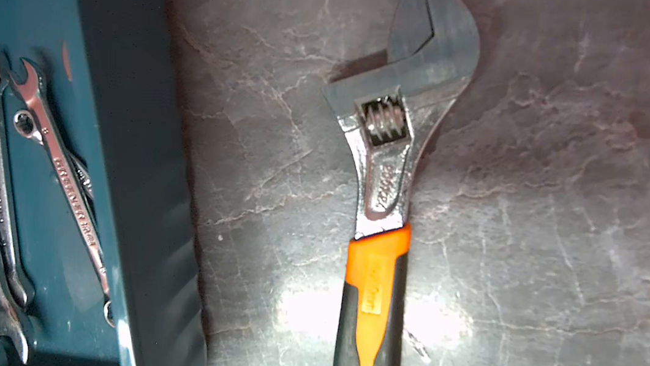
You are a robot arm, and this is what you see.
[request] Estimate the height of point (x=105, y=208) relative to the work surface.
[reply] 6.7cm
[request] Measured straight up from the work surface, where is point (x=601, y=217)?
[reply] 0.0cm
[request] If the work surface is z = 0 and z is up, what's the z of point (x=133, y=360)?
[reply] 6.7cm
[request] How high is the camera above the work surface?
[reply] 16.4cm
